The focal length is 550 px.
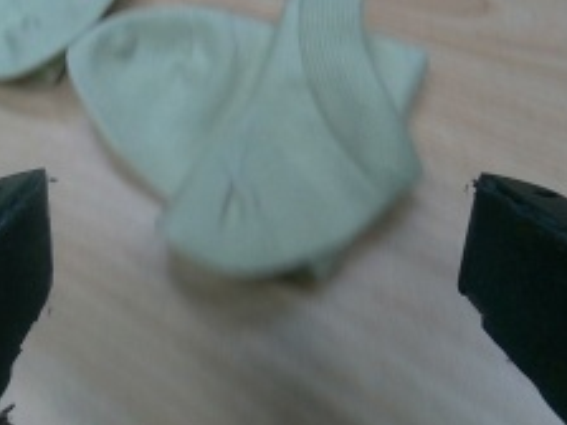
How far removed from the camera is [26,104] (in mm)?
169

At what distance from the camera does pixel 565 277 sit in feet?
0.264

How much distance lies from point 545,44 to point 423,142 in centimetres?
5.7

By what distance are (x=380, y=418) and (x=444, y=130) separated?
0.276 ft

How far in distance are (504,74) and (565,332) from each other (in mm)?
119

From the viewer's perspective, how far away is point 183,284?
14.6cm

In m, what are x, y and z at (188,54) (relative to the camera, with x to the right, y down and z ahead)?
(-0.031, -0.051, 0.174)

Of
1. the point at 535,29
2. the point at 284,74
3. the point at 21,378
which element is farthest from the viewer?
the point at 535,29

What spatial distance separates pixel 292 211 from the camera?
134mm

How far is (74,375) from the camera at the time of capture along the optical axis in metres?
0.134

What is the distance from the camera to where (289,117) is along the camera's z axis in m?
0.146

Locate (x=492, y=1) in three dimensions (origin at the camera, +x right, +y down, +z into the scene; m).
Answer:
(0.070, -0.072, 0.193)

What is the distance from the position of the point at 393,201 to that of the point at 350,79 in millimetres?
36

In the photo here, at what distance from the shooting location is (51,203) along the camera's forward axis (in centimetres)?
15.4

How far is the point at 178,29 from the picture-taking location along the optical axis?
0.567 ft

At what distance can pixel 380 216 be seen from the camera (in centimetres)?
15.7

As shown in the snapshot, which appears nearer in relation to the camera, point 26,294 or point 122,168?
point 26,294

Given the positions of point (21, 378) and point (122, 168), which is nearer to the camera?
point (21, 378)

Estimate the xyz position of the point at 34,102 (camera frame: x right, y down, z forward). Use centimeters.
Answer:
(-8.2, -3.6, 16.9)

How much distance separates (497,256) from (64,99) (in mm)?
137

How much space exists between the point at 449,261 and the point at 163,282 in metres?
0.075

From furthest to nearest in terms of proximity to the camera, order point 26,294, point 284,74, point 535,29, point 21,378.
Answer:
point 535,29
point 284,74
point 21,378
point 26,294
